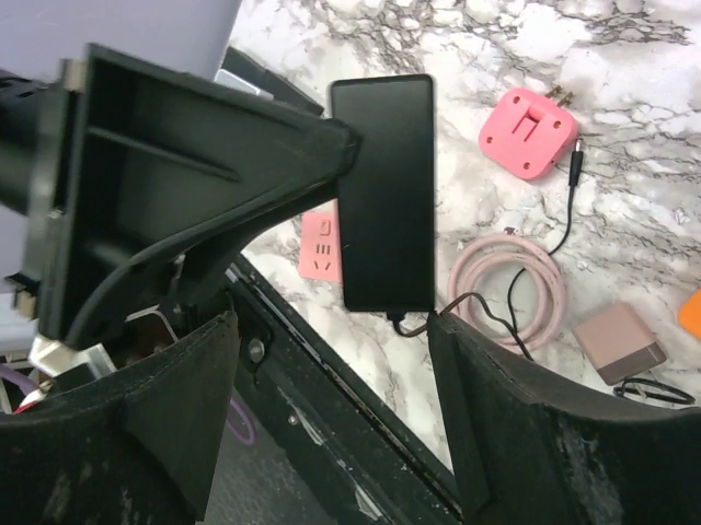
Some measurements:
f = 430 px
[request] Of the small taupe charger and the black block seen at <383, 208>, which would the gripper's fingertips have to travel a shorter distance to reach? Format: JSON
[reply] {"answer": "black block"}
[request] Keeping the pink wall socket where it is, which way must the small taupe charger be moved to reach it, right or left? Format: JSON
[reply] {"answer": "left"}
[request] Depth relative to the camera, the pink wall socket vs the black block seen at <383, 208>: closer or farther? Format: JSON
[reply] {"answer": "farther"}
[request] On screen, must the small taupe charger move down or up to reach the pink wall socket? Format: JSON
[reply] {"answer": "up"}
